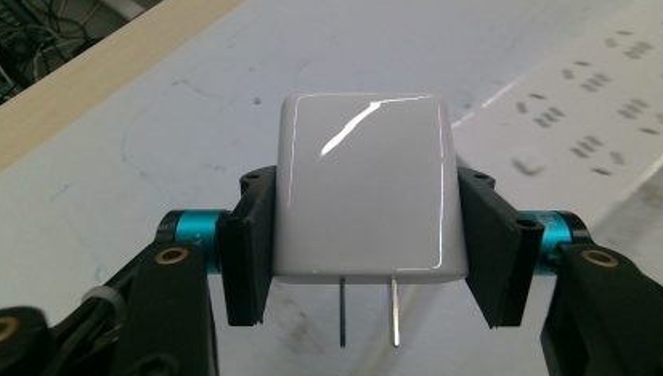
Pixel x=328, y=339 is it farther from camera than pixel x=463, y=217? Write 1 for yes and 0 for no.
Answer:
1
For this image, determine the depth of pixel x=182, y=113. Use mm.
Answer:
254
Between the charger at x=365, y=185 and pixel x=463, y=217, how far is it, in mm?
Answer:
28
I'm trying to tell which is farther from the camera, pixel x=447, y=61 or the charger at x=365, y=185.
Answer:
pixel x=447, y=61
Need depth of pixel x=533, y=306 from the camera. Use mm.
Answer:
184
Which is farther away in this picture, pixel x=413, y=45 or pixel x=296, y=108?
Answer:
pixel x=413, y=45
